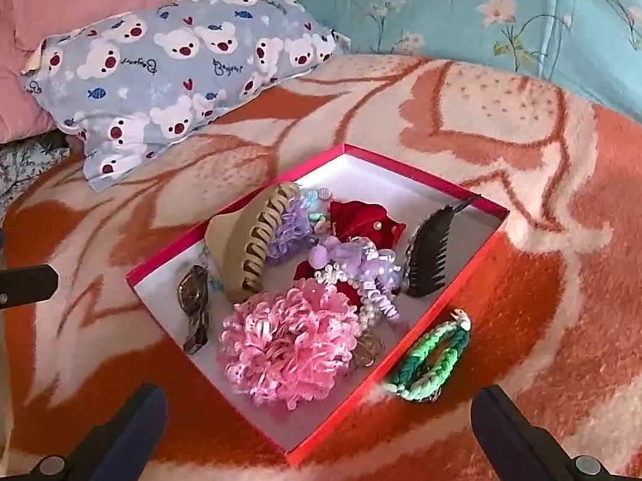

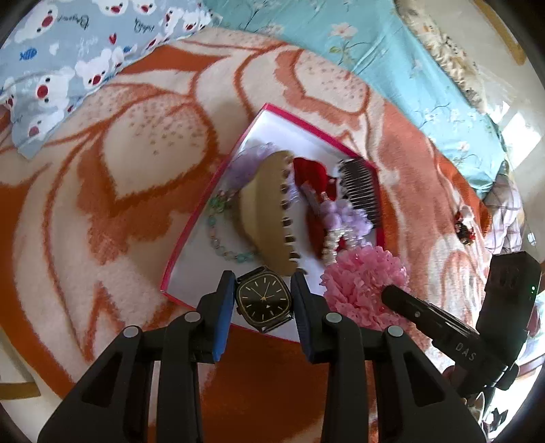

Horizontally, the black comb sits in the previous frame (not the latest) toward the right.
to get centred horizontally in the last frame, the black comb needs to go left.
